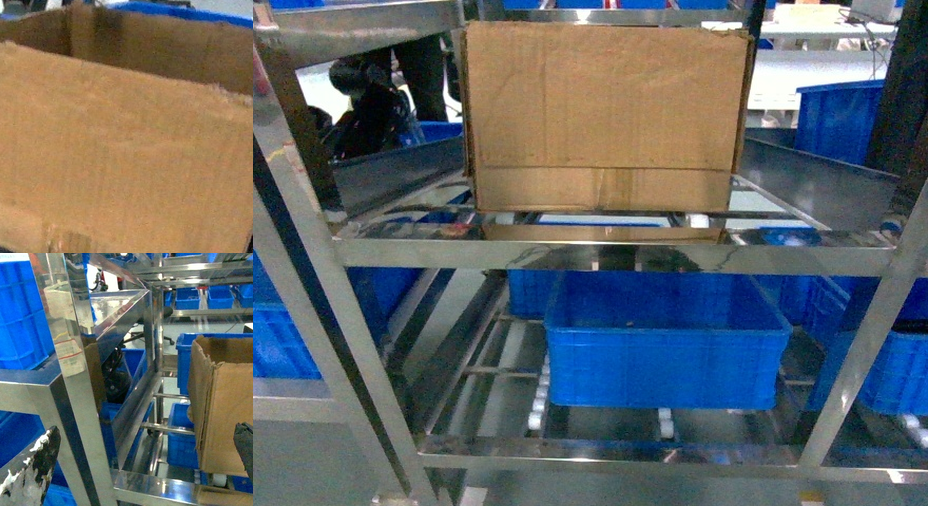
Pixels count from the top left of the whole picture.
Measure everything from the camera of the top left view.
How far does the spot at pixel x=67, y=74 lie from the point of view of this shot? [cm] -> Estimated at 32.5 cm.
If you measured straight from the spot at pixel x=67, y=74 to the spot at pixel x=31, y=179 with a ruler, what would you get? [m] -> It's about 0.103 m.
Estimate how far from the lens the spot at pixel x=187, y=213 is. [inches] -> Around 13.0 in.
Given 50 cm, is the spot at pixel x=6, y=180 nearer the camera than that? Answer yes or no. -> Yes.
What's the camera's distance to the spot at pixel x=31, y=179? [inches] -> The camera is 14.5 in from the spot at pixel x=31, y=179.
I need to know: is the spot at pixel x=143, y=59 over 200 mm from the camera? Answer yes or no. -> Yes.
